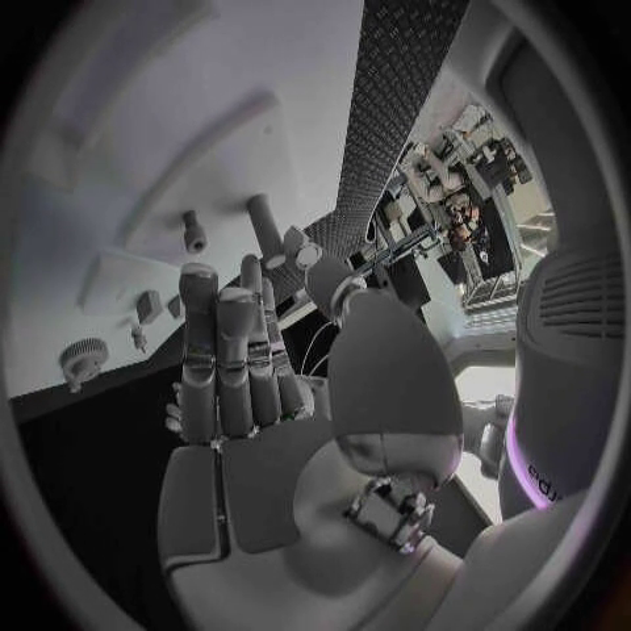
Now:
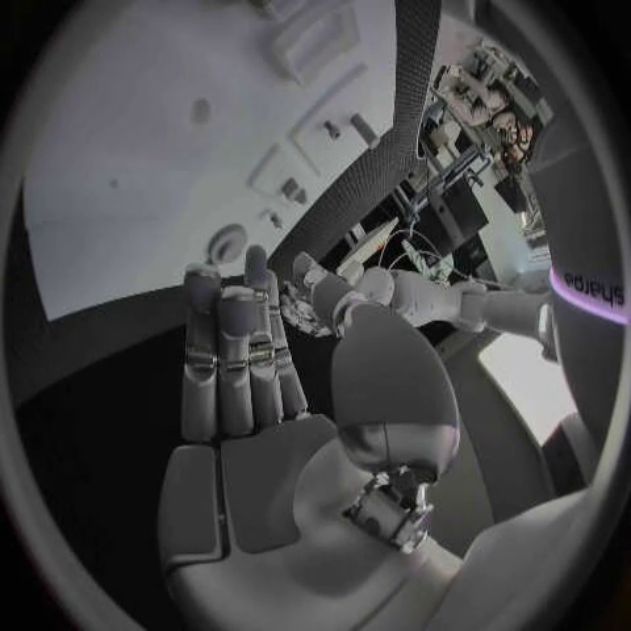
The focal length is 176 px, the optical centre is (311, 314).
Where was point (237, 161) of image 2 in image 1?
[48, 287]
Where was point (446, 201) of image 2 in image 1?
[391, 276]
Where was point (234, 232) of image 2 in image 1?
[85, 350]
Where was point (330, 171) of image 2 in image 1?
[229, 264]
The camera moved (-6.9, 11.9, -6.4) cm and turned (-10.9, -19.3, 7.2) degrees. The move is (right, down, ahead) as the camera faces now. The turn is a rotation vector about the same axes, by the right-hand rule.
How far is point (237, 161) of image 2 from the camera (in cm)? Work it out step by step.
Match in image 1: (48, 287)
Lens distortion: too large to triangulate
Estimated depth ≈ 14.2 cm
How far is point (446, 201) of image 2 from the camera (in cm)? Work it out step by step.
Match in image 1: (391, 276)
Lens distortion: too large to triangulate
Estimated depth ≈ 88.9 cm
